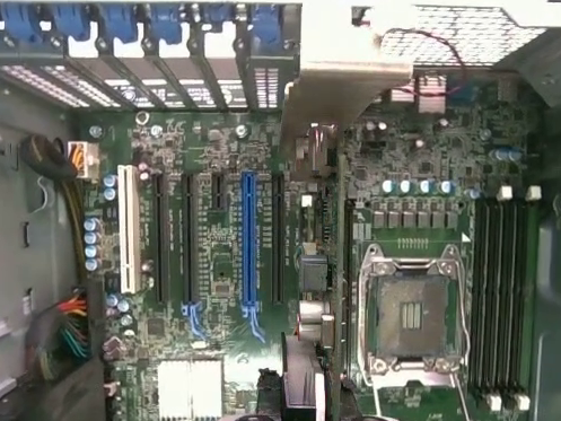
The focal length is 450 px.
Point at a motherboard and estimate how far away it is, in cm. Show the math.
Location: (210, 240)
Endpoints: (87, 259), (533, 264)
Size in pixels = sqrt((533 - 87)**2 + (264 - 259)**2) = 446 px
Real size ~ 31.6 cm
Depth = focal length * real size / size in pixels = 450 * 31.6 / 446 = 31.9 cm
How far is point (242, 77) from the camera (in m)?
0.231
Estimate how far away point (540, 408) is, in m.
0.316
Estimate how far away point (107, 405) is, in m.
0.320
